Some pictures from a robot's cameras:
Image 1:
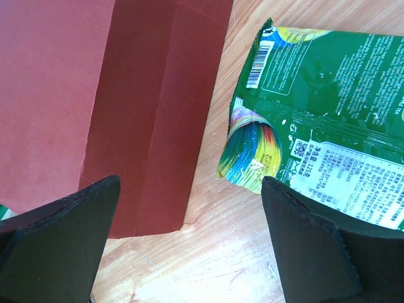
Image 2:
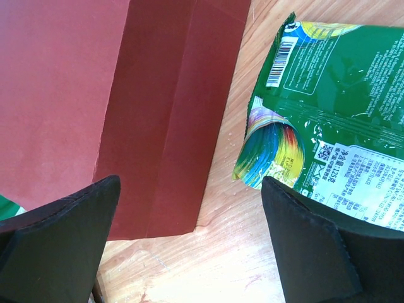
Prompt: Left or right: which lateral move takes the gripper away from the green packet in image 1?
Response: left

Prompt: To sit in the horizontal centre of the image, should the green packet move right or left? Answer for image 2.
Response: left

